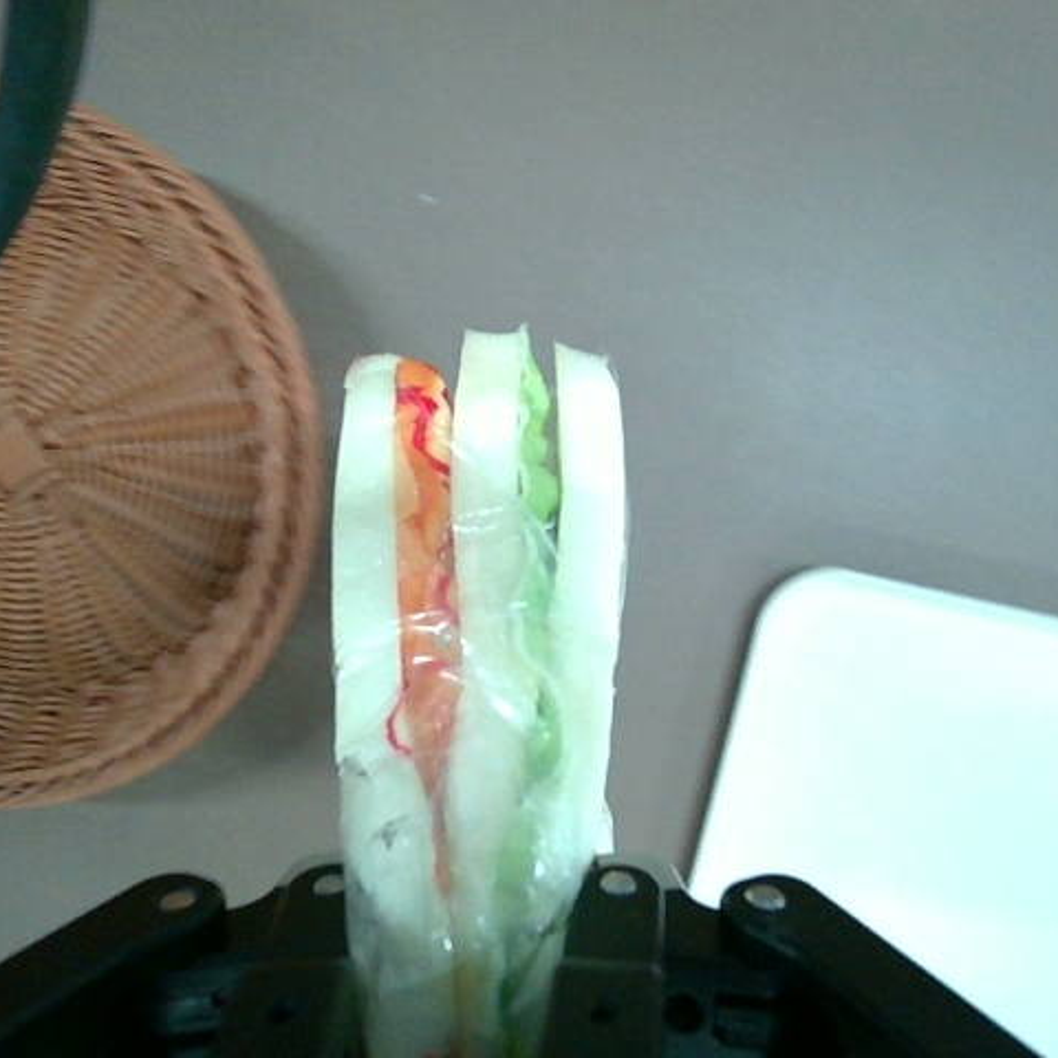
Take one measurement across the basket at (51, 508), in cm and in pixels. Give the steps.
Real size ≈ 27.1 cm
Edge pixels: (87, 109), (87, 794)
Size in pixels = 794 - 109 = 685 px
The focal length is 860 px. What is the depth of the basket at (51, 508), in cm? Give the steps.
Depth = focal length × real size / size in pixels = 860 × 27.1 / 685 = 34.0 cm
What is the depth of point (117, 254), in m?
0.366
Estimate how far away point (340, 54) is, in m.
0.370
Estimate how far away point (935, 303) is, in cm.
38.3
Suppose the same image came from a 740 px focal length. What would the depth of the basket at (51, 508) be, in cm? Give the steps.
Depth = focal length × real size / size in pixels = 740 × 27.1 / 685 = 29.3 cm
